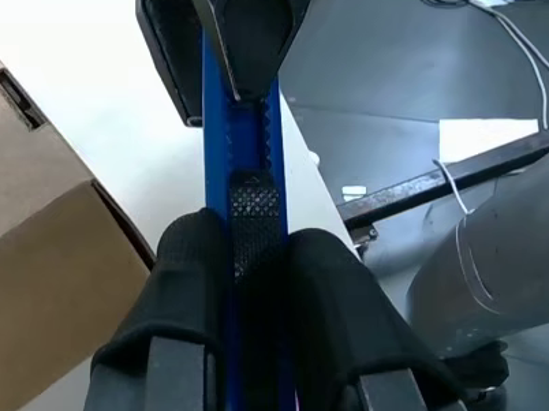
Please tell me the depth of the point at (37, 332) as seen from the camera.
13.6cm.

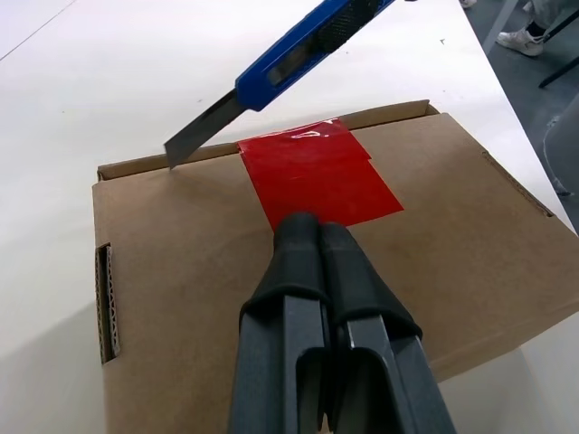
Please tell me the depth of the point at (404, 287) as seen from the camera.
10.6cm.

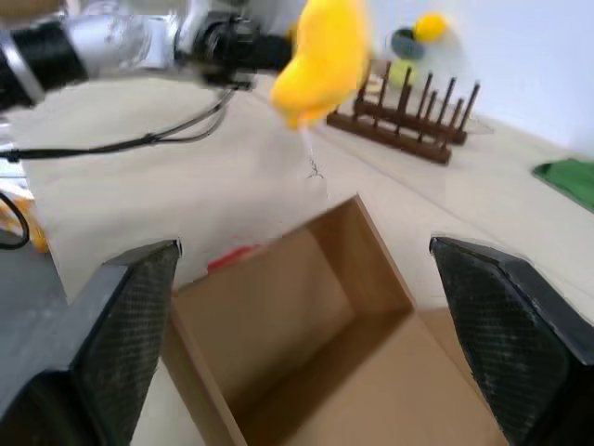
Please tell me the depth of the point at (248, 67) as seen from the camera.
29.7cm.

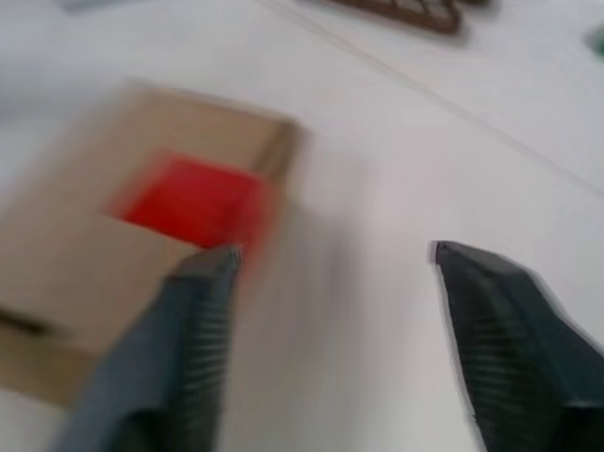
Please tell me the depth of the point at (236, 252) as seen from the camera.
9.9cm.

